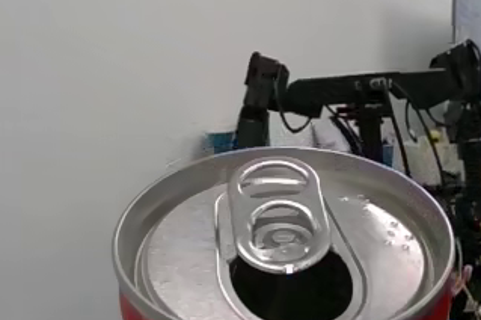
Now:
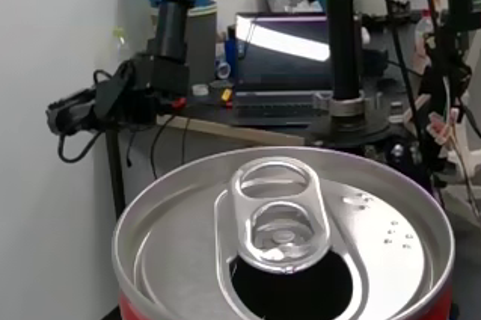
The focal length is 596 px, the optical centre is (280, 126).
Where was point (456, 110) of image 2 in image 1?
[470, 268]
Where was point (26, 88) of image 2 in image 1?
[104, 239]
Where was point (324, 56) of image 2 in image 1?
hidden
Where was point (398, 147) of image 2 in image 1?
hidden
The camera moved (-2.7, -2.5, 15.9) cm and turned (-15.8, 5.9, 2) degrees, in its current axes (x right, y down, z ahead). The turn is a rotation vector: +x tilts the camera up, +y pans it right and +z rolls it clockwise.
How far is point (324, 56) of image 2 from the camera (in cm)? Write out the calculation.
In image 1: hidden, so can't triangulate
Depth ≈ 165.7 cm
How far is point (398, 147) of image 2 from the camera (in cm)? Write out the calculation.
In image 1: hidden, so can't triangulate
Depth ≈ 68.2 cm
